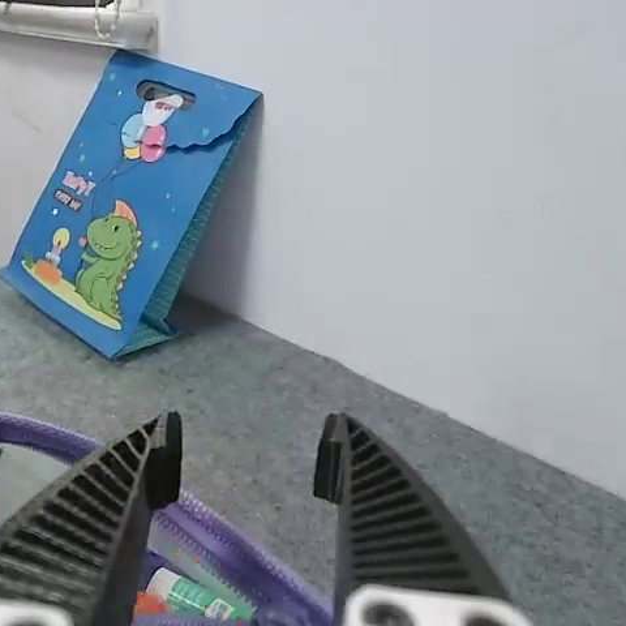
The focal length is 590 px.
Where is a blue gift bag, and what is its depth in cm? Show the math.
Position in the image: (136, 196)
Opposite edges: (77, 335), (174, 66)
Span in pixels = sqrt((174 - 77)^2 + (335 - 66)^2) = 286 px
Physical span ≈ 27.5 cm
Distance from the camera = focal length * physical span / span in pixels = 590 * 27.5 / 286 = 56.7 cm
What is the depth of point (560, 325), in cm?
41.3
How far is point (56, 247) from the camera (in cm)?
60.4
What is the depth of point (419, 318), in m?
0.479
